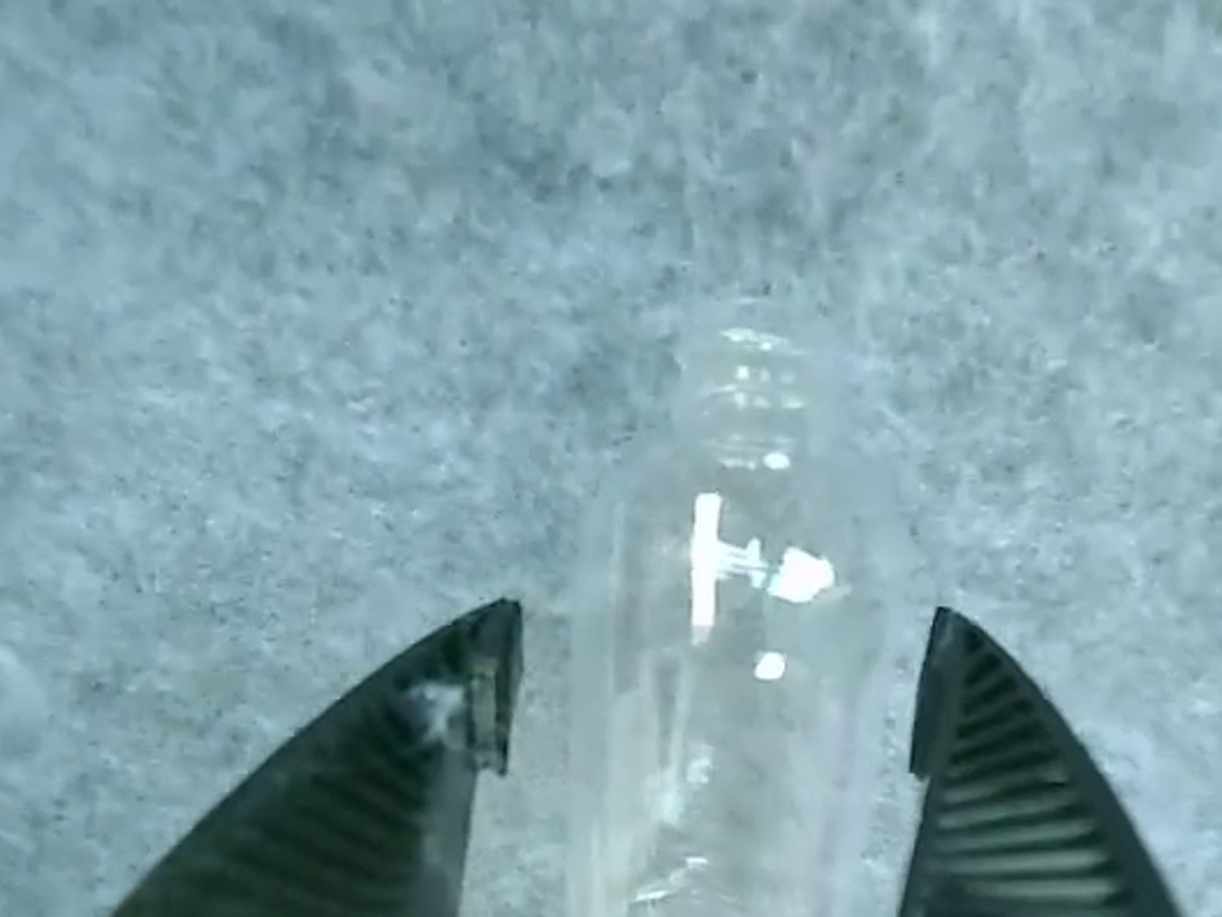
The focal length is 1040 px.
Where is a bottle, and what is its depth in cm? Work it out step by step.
Location: (741, 596)
Opposite edges: (572, 643), (886, 659)
Size in pixels = sqrt((886 - 572)^2 + (659 - 643)^2) = 314 px
Actual size ≈ 4.7 cm
Depth = focal length * actual size / size in pixels = 1040 * 4.7 / 314 = 15.6 cm
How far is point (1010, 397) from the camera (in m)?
0.14
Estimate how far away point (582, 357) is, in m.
0.14
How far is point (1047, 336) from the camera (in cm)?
13.9
